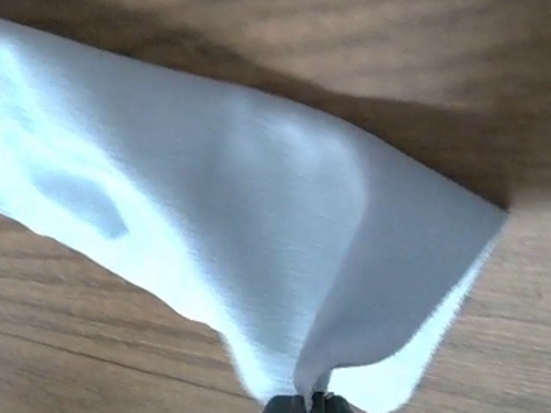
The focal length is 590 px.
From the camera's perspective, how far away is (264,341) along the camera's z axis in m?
0.131

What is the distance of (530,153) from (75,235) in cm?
11.8

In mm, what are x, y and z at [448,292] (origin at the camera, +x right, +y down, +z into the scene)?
(33, 16, 109)

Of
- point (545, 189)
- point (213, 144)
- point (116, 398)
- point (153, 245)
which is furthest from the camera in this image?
point (116, 398)

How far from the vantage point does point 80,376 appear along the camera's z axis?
22.3cm

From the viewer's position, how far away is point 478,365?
124 millimetres

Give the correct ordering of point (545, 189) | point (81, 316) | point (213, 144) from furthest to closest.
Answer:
point (81, 316) → point (213, 144) → point (545, 189)

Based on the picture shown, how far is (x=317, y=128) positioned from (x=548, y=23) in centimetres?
4.2

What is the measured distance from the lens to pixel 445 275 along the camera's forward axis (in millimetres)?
107

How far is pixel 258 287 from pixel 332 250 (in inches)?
0.78

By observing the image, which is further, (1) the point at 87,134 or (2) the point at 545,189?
(1) the point at 87,134

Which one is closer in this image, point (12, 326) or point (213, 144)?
point (213, 144)

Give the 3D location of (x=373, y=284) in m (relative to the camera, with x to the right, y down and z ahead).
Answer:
(0.018, 0.015, 0.110)

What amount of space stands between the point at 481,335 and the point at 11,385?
8.71 inches

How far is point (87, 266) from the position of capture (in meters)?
0.178

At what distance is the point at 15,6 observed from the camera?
5.29 inches

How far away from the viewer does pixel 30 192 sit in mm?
159

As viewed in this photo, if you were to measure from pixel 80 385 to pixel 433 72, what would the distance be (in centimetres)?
18.9

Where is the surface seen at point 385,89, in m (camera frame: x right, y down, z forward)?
(0.019, -0.020, 0.101)

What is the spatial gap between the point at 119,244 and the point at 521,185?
0.327 feet

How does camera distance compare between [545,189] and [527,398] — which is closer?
[545,189]

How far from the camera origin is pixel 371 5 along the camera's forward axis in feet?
0.310

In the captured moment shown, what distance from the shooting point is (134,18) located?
0.393 feet
